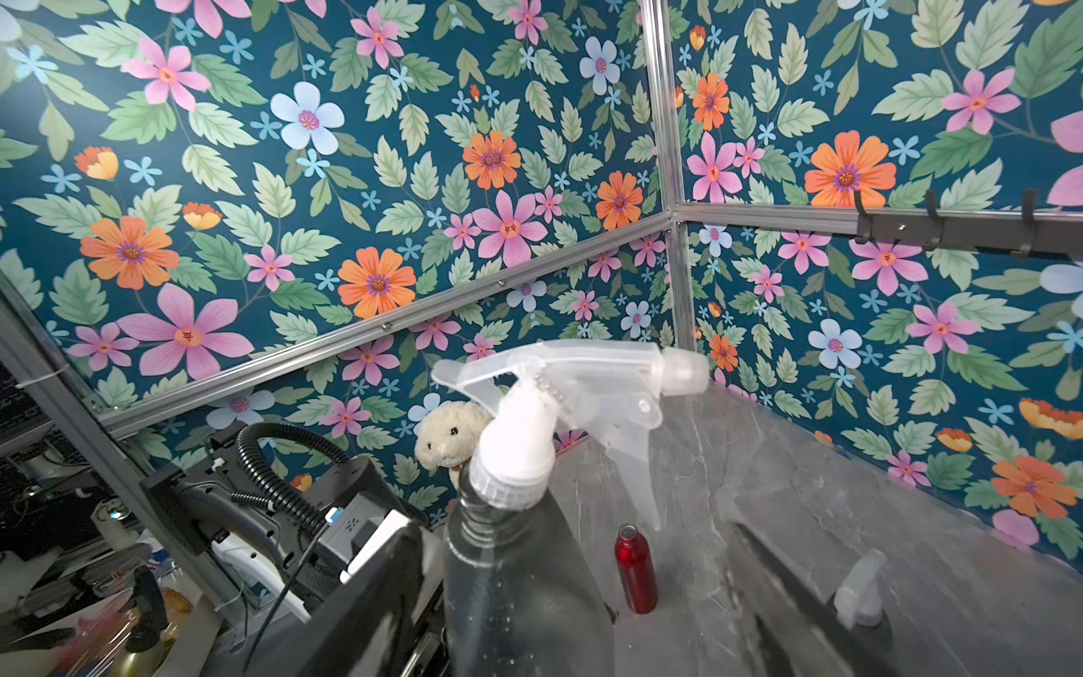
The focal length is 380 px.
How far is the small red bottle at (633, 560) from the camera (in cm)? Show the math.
Actual size ≈ 12.4 cm
Endpoints: (625, 524), (646, 613)
Size in the image = sqrt((646 - 625)^2 + (613 - 524)^2) = 91 px
Depth = focal length * actual size / size in the image = 380 * 12.4 / 91 = 51.8 cm
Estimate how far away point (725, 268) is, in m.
0.798
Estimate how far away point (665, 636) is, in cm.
50.1
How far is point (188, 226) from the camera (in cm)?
51.9
